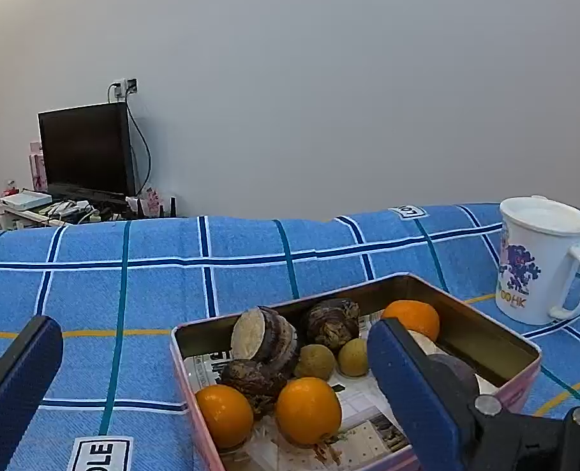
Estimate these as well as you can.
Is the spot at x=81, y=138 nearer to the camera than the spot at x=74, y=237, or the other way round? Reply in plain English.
Of the spot at x=74, y=237 and the spot at x=81, y=138, the shallower in depth is the spot at x=74, y=237.
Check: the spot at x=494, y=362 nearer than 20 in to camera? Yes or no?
yes
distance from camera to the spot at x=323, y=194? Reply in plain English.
The range from the camera to the spot at x=323, y=194 is 54.8 in.
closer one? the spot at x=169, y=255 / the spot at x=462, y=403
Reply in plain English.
Of the spot at x=169, y=255 and the spot at x=462, y=403, the camera is closer to the spot at x=462, y=403.
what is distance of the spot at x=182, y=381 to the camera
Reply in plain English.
Looking through the camera, the spot at x=182, y=381 is about 7.8 in away.
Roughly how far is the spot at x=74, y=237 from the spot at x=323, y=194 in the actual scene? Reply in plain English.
The segment joining the spot at x=74, y=237 and the spot at x=323, y=194 has a length of 43.4 in.
